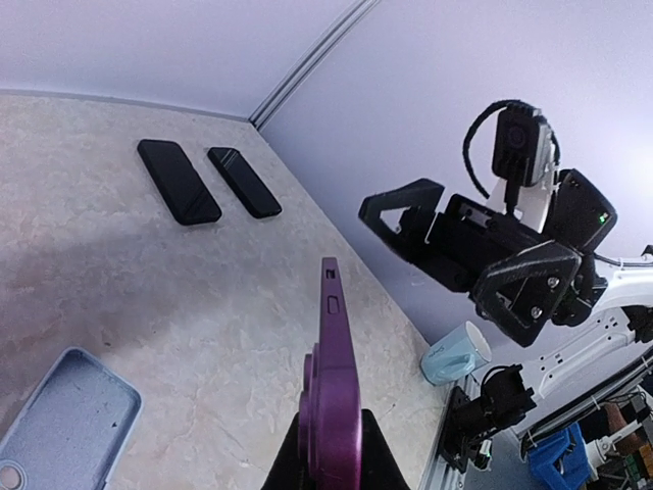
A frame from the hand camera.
the phone near column 334, row 388 or point column 115, row 137 nearer to camera Measured from the camera, the closer of the phone near column 334, row 388 and point column 115, row 137 is the phone near column 334, row 388.
Which one is less deep in the scene, point column 472, row 428 or point column 230, row 256? Of point column 472, row 428 and point column 230, row 256, the camera is closer to point column 230, row 256.
Report the depth value at point column 418, row 202. Give it in cm. The depth of point column 418, row 202 is 25 cm.
Point column 251, row 187 — depth? Give it in cm. From where the picture was taken, point column 251, row 187 is about 58 cm away.
